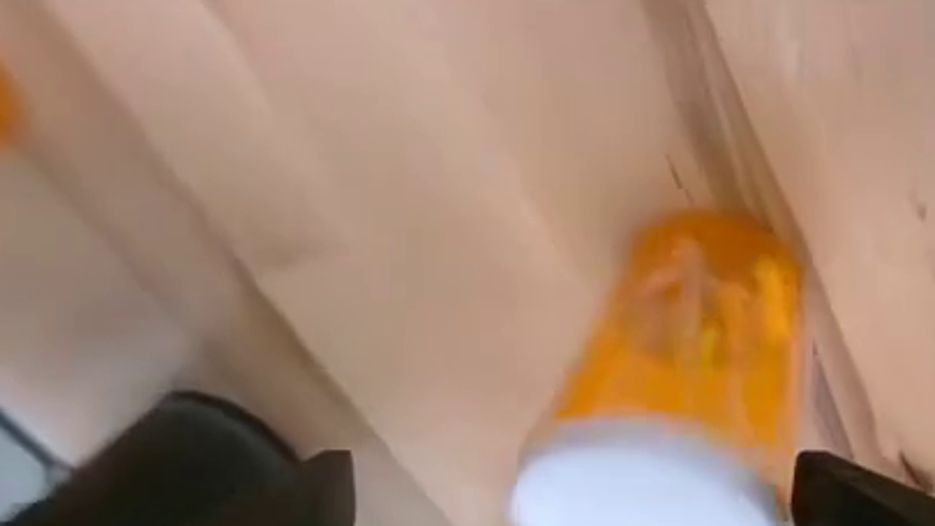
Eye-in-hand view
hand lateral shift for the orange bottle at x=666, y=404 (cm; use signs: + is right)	1.1
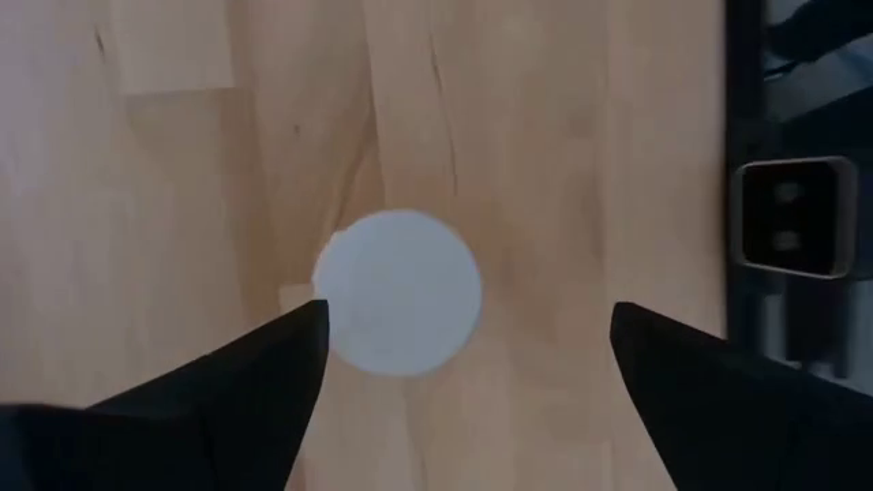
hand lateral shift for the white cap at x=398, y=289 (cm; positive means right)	-2.1
